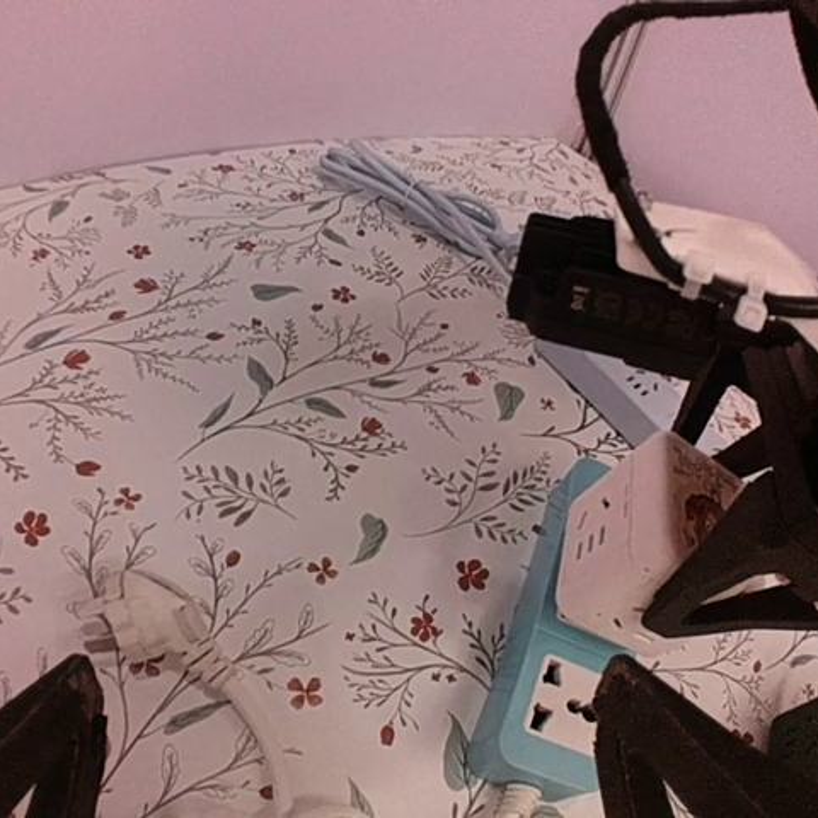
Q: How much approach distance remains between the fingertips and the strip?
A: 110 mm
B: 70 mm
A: B
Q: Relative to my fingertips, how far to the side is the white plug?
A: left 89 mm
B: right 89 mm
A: A
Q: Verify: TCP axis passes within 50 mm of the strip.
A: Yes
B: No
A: B
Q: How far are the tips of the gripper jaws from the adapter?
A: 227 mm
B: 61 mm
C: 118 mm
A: C
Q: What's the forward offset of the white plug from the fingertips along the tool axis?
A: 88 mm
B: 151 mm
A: A
